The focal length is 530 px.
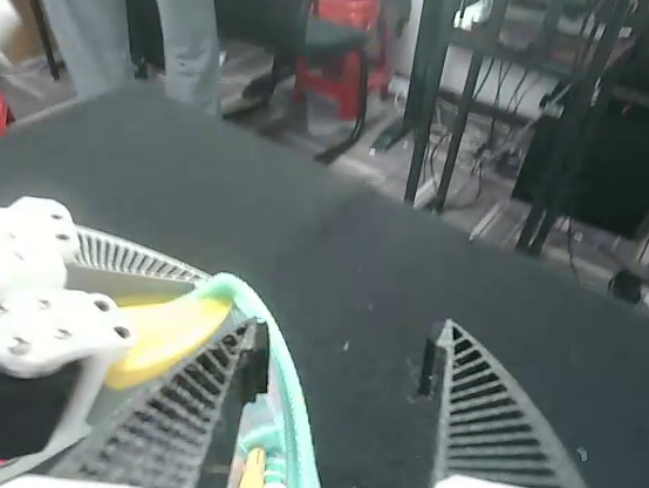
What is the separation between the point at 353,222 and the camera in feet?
1.769

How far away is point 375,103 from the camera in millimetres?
2283

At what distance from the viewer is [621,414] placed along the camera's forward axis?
39.1 cm

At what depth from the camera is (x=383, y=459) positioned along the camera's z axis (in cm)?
36.0

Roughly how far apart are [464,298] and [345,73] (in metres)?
1.773

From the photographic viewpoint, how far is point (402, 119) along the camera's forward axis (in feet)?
7.083

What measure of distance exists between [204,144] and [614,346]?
1.544 feet

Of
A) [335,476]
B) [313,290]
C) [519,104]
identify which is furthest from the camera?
[519,104]

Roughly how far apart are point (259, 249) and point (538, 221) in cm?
123.5

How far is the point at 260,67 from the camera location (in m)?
2.476

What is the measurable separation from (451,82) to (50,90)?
157.4cm

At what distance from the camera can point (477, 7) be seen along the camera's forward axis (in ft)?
4.232

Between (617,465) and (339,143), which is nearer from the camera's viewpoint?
(617,465)

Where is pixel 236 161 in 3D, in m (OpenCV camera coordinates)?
(-0.102, -0.095, 0.612)

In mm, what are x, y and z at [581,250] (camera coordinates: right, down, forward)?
(780, 20, 1652)

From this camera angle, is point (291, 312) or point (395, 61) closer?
point (291, 312)

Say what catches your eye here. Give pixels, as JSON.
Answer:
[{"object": "zip", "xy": [286, 407]}]

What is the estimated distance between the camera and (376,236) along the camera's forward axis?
1.719 ft
